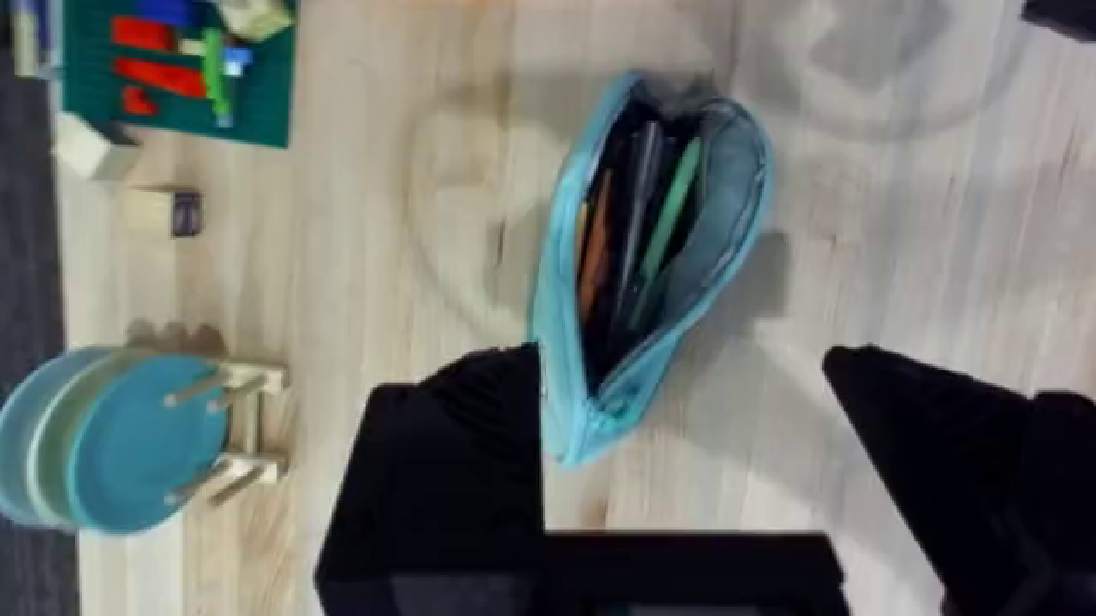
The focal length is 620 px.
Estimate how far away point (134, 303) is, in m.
0.446
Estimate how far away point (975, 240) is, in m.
0.383
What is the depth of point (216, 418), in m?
0.435
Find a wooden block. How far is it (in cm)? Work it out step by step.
Position in the image: (96, 151)
Endpoints: (87, 179), (102, 126)
Apparent size = √((102 − 87)² + (179 − 126)²) = 55 px
Physical size ≈ 3.5 cm
Depth = focal length × physical size ÷ apparent size = 620 × 3.5 ÷ 55 = 39.5 cm
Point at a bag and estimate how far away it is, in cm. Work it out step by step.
Position in the image: (588, 413)
Endpoints: (547, 227), (703, 313)
Apparent size = √((703 − 547)² + (313 − 227)²) = 178 px
Physical size ≈ 8.9 cm
Depth = focal length × physical size ÷ apparent size = 620 × 8.9 ÷ 178 = 31.0 cm
